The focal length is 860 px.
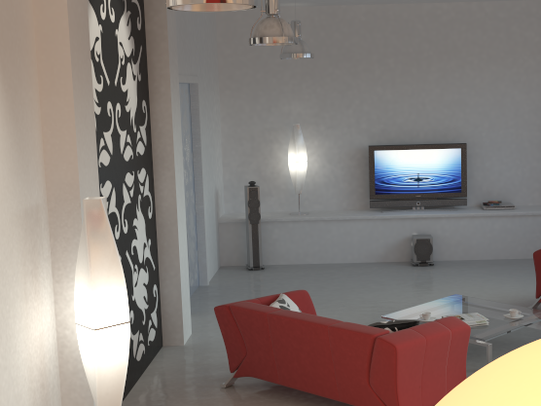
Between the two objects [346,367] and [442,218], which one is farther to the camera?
[442,218]

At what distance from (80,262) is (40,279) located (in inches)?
11.4

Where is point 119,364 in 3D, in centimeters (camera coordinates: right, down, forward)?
(-87, 93, 506)

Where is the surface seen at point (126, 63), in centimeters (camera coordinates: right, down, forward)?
(-117, -114, 717)

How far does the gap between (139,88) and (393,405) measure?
359cm

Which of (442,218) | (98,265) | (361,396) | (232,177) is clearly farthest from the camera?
(232,177)

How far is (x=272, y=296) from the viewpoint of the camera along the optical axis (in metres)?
7.03

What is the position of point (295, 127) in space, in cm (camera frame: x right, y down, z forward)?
(34, -104, 1182)

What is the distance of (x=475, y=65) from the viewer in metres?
11.8

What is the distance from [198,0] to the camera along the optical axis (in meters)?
3.46

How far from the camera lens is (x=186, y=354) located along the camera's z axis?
7931 millimetres

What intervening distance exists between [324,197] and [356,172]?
0.57m

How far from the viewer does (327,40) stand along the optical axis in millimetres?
11966

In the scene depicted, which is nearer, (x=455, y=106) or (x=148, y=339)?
(x=148, y=339)

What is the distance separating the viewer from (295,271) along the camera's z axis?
1136cm

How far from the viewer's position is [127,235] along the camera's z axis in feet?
23.3

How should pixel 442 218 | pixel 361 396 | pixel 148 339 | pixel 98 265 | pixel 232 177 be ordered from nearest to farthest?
pixel 98 265 < pixel 361 396 < pixel 148 339 < pixel 442 218 < pixel 232 177

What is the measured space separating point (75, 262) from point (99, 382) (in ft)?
2.45

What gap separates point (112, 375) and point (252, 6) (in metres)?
2.41

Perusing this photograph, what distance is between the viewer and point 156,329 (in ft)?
26.2

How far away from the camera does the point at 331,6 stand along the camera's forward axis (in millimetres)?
11899

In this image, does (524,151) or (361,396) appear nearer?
(361,396)

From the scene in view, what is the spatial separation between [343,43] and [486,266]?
3633mm
